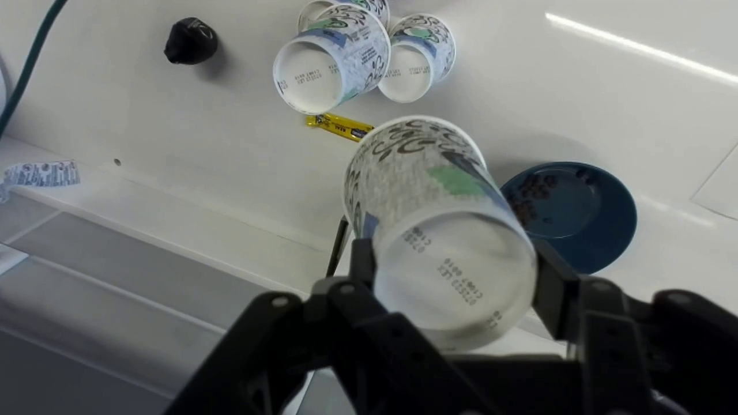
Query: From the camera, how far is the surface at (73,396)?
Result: 51.9 cm.
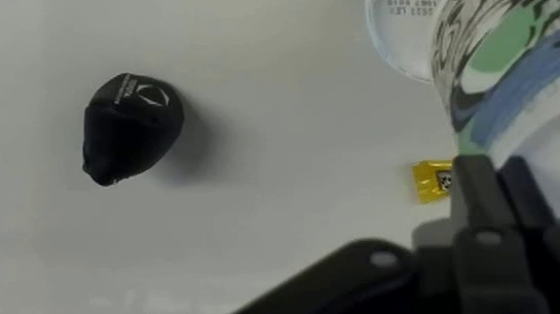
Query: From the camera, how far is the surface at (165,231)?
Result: 54.5 cm.
